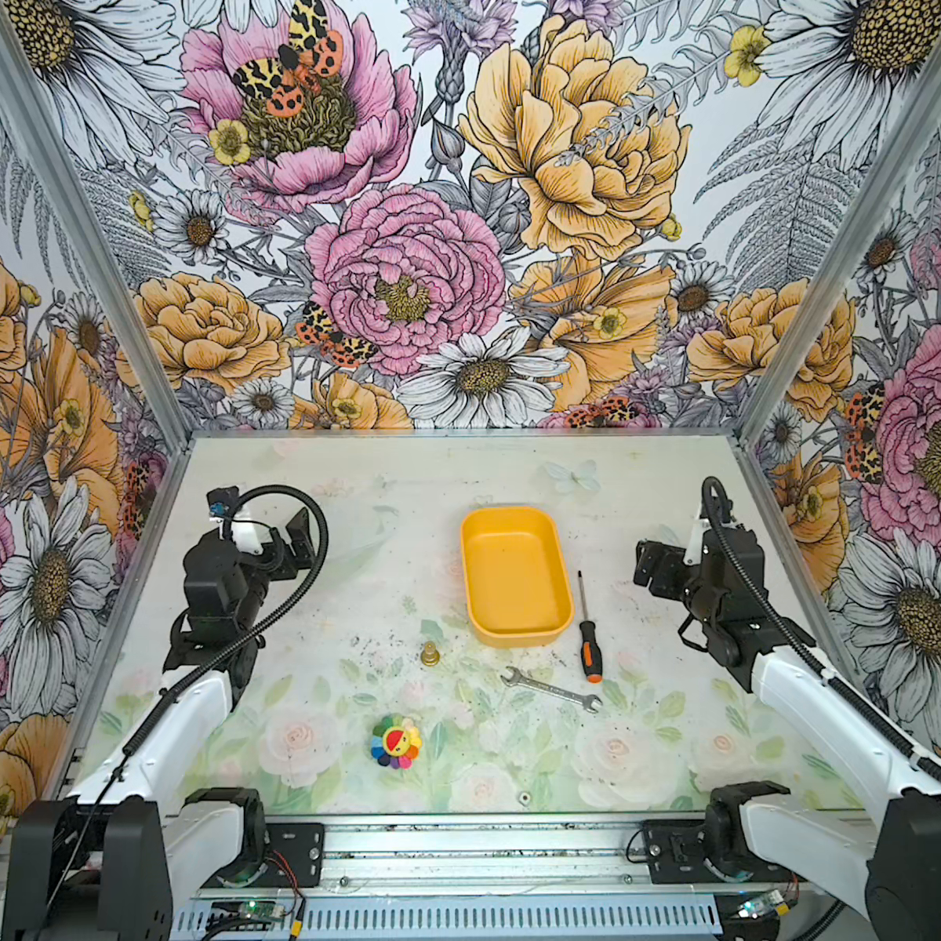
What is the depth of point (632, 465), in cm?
120.9
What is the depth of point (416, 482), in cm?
115.5
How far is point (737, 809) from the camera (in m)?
0.655
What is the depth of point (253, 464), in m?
1.180
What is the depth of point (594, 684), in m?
0.895
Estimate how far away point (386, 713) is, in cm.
87.2
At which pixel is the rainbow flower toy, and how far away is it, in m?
(397, 739), 0.831 m
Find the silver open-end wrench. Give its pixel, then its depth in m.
(515, 677), 0.908 m
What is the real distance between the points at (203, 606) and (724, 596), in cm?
56.3
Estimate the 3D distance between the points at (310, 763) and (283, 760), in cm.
3.9
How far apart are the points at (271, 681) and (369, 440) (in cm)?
53.2
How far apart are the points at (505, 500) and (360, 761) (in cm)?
52.6
